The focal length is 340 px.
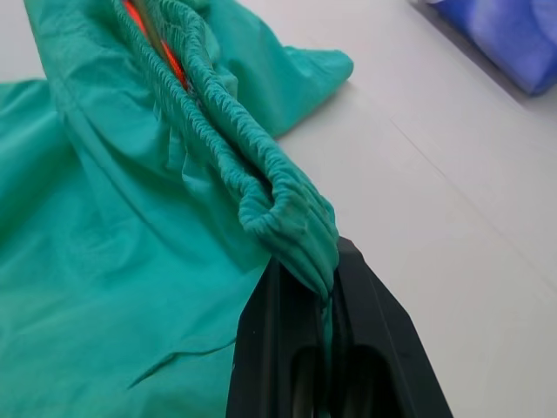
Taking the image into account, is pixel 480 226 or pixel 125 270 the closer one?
pixel 125 270

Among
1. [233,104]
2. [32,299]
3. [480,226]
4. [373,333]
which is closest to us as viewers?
[373,333]

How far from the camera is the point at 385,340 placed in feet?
0.197

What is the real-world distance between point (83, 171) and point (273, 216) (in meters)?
0.180

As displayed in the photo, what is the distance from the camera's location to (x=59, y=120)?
0.627 ft

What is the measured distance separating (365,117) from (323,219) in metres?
0.290

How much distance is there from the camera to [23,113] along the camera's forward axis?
0.207m

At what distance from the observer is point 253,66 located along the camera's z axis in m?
0.249

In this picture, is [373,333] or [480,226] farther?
[480,226]

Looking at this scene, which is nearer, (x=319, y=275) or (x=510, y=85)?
(x=319, y=275)

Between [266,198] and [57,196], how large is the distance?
182mm

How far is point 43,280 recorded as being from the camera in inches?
7.12

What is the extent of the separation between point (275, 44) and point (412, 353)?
268mm

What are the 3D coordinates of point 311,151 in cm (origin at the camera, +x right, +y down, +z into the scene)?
(3.0, -4.9, 28.9)

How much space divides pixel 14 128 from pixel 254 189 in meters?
0.209

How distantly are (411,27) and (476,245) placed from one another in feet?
1.047

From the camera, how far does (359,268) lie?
2.78 inches

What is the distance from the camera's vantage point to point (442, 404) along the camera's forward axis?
55 millimetres

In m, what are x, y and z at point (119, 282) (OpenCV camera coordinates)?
(-0.083, 0.039, 0.180)

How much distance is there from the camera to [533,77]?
404 mm

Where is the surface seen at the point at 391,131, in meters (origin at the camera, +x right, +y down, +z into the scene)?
(0.113, -0.076, 0.333)

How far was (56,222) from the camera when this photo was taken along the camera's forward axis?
195 mm

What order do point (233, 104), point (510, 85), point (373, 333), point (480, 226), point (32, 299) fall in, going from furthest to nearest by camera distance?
1. point (510, 85)
2. point (480, 226)
3. point (32, 299)
4. point (233, 104)
5. point (373, 333)
